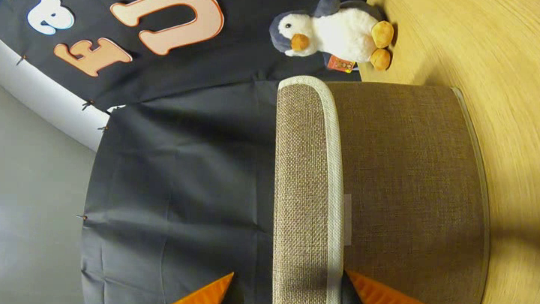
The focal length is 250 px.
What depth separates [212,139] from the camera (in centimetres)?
99.6

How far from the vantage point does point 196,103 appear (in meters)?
1.06

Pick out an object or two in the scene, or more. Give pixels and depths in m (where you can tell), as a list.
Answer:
- wooden table [529,118]
- brown woven storage box [409,194]: 0.160 m
- pale wall [12,194]
- plush penguin [337,32]: 0.360 m

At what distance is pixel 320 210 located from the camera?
134mm

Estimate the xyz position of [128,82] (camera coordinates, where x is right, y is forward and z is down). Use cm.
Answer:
(-68.1, 100.5, -39.7)

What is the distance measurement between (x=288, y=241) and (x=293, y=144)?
0.07 metres

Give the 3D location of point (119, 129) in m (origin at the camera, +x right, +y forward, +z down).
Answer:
(-0.868, 1.231, -0.167)

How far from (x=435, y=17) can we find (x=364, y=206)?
268 millimetres

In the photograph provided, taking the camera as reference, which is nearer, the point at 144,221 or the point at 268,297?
the point at 268,297

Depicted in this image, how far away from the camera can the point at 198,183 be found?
0.93 meters

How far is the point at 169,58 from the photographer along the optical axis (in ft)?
2.77

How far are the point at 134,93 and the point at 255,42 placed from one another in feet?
2.44

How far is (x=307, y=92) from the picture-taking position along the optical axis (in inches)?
6.35

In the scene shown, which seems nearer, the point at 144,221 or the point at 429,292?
the point at 429,292

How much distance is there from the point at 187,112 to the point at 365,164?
3.447 feet

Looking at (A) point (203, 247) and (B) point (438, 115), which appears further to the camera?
(A) point (203, 247)

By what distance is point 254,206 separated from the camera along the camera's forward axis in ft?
2.72

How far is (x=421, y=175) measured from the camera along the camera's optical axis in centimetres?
16.4
